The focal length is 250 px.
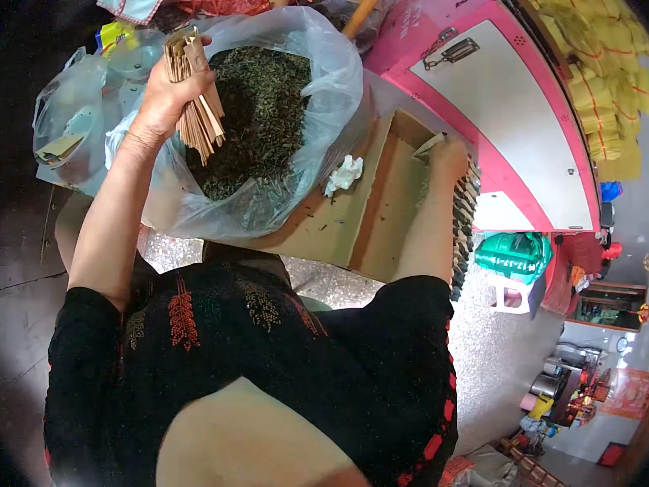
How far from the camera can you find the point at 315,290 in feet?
3.408

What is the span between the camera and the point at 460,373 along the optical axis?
151.5 cm

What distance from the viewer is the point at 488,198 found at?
0.931m

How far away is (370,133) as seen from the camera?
1.499 feet

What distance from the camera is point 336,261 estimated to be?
464 millimetres

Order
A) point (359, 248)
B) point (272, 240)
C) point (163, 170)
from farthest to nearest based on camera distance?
point (359, 248), point (272, 240), point (163, 170)

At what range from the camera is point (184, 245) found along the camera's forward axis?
834mm

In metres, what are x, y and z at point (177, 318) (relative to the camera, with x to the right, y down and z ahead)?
(-0.134, 0.069, 0.191)

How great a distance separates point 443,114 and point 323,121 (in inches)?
16.79

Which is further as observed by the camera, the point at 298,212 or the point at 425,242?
the point at 298,212

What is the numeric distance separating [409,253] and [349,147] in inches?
8.17

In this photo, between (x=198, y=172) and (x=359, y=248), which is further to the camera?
(x=359, y=248)

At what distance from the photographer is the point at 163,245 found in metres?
0.799

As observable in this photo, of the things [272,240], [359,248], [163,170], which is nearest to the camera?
[163,170]

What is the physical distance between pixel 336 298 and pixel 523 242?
4.150 ft

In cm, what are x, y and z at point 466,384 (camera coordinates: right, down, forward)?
(116.5, 116.6, 155.9)

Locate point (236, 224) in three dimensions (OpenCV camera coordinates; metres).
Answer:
(-0.127, -0.027, 0.340)

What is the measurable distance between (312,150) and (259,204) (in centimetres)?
11.5

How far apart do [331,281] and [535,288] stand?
56.69 inches

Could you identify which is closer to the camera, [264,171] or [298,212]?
[264,171]

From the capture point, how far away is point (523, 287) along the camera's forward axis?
1335mm

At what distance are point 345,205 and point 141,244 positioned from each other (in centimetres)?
78.2

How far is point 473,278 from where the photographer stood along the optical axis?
1466 millimetres
